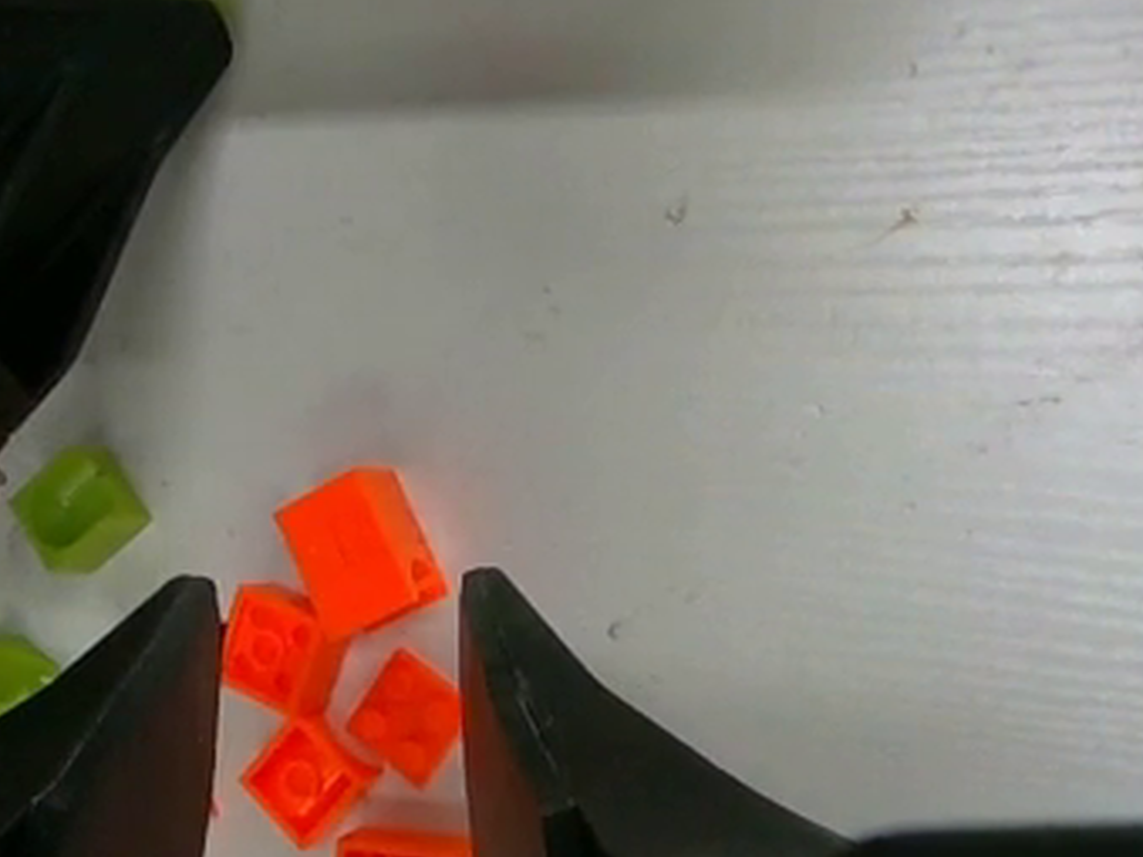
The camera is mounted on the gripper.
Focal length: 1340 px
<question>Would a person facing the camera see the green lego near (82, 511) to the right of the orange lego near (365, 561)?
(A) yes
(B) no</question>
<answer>(A)</answer>
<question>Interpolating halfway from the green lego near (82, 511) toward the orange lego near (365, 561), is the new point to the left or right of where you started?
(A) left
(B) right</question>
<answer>(B)</answer>
